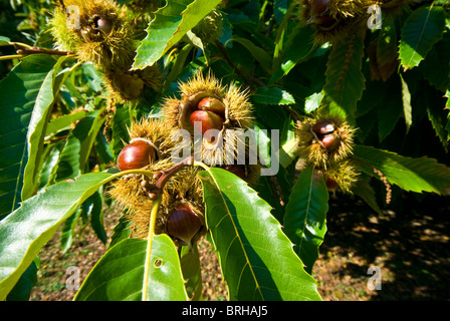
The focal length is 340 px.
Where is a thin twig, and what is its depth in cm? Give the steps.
Position in the image: (166, 177)
Endpoints: (149, 193), (191, 155)
Apparent span = sqrt((191 - 149)^2 + (193 - 155)^2) = 57 px
Real span ≈ 3.8 cm
Distance from the camera = focal length * real span / apparent span = 340 * 3.8 / 57 = 22.7 cm
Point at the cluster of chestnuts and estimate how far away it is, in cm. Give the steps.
Position in the image: (160, 147)
Endpoints: (136, 236), (220, 85)
Apparent span = sqrt((220 - 136)^2 + (236 - 85)^2) = 173 px
Real span ≈ 12.7 cm
Distance from the camera = focal length * real span / apparent span = 340 * 12.7 / 173 = 25.0 cm
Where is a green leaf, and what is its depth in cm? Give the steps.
Position in the image: (39, 128)
Endpoints: (22, 200), (60, 57)
Apparent span = sqrt((60 - 22)^2 + (200 - 57)^2) = 148 px
Real span ≈ 11.1 cm
Distance from the camera = focal length * real span / apparent span = 340 * 11.1 / 148 = 25.5 cm
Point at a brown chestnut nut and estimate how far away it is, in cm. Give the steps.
Position in the image: (183, 224)
Endpoints: (181, 204), (187, 244)
Apparent span = sqrt((187 - 181)^2 + (244 - 204)^2) = 40 px
Real span ≈ 2.8 cm
Distance from the camera = focal length * real span / apparent span = 340 * 2.8 / 40 = 23.8 cm
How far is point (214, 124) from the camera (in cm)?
24.1
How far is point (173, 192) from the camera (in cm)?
25.1
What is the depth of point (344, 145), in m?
0.28
